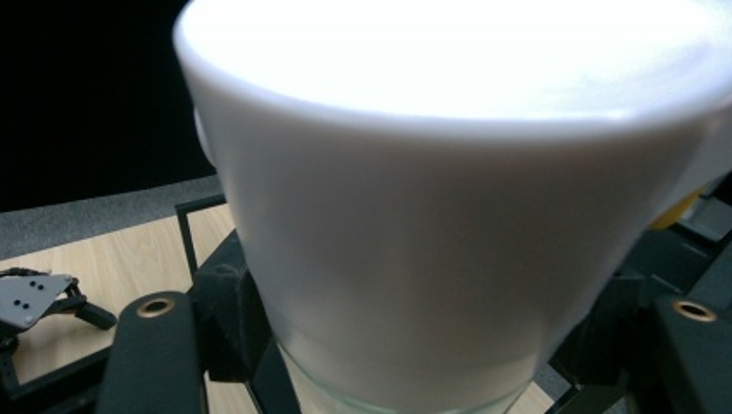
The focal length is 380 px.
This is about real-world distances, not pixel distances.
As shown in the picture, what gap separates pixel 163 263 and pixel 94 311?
0.12 metres

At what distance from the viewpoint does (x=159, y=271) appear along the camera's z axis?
50.5 centimetres

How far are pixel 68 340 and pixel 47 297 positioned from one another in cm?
11.2

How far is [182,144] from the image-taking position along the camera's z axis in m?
1.39

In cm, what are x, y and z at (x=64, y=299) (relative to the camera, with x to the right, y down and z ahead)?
(-31.7, 9.8, 39.2)

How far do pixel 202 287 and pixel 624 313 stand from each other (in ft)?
0.27

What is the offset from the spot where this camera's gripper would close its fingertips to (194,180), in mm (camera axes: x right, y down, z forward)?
(-723, -117, 1449)

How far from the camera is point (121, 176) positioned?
1350 mm

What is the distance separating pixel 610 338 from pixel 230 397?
415mm

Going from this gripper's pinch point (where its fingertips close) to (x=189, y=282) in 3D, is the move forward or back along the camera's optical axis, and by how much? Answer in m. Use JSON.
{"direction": "forward", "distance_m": 0.386}

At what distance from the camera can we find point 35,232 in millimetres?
1232

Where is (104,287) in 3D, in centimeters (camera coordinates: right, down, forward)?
(-33.1, 10.2, 47.3)

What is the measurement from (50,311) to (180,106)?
1.08 m

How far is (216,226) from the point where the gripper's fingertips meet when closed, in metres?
0.54

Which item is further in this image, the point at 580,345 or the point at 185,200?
the point at 185,200

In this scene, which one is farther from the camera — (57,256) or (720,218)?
(720,218)

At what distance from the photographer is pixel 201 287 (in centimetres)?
7.3

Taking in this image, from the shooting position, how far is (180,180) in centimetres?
147.1

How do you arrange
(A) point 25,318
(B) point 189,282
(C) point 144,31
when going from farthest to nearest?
(C) point 144,31 > (B) point 189,282 > (A) point 25,318

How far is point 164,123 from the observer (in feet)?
4.31

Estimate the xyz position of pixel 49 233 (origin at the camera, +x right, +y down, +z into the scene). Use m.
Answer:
(-1.052, 0.090, 1.239)

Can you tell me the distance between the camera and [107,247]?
0.52 metres

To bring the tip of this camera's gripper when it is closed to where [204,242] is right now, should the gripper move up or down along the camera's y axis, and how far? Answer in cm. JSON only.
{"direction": "down", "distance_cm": 4.7}

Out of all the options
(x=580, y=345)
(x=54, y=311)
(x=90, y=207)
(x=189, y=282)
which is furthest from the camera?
(x=90, y=207)

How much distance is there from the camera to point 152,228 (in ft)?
1.86

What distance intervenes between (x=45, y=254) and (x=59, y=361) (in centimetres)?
17.9

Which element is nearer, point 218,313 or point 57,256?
point 218,313
